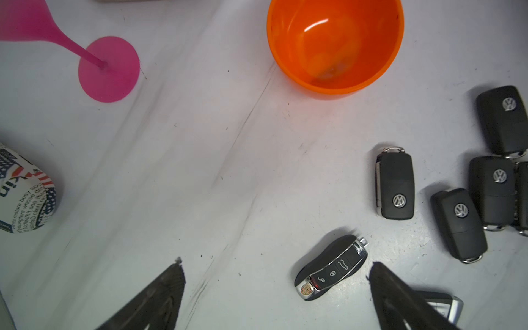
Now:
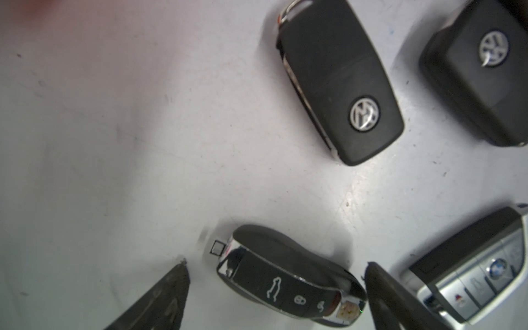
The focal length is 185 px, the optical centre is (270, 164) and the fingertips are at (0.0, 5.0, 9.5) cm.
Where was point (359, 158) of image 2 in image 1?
[388, 215]
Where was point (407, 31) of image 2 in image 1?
[431, 182]
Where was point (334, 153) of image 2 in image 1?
[378, 209]
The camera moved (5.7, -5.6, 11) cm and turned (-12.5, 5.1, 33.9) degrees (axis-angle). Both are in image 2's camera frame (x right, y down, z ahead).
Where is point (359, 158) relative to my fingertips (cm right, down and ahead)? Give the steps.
Match in image 1: (388, 215)
Lens distortion: small, but non-square pixels can throw off triangulation
Estimated depth ≈ 7.9 cm
Right of the camera = (x − centre x) × depth ÷ focal length = (359 − 270) × 7.9 ÷ 185 = 3.8 cm
Down from the camera = (y − centre y) × depth ÷ focal length = (158 − 164) × 7.9 ÷ 185 = -0.3 cm
From the fingertips = (right, down, depth) − fingertips = (3.8, -0.3, 7.9) − (0.0, 5.0, 9.5) = (3.8, -5.3, -1.6) cm
Between the fingers? no
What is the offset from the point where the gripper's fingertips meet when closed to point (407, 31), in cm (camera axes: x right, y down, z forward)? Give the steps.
Match in image 1: (431, 182)
Lens distortion: small, but non-square pixels can throw off triangulation
Estimated depth ≈ 8.5 cm
Right of the camera ≈ 6.3 cm
Down from the camera ≈ -5.8 cm
From the fingertips = (right, down, depth) − fingertips = (6.3, -5.8, 8.5) − (0.0, 5.0, 9.5) = (6.3, -10.8, -1.0) cm
Between the fingers? no
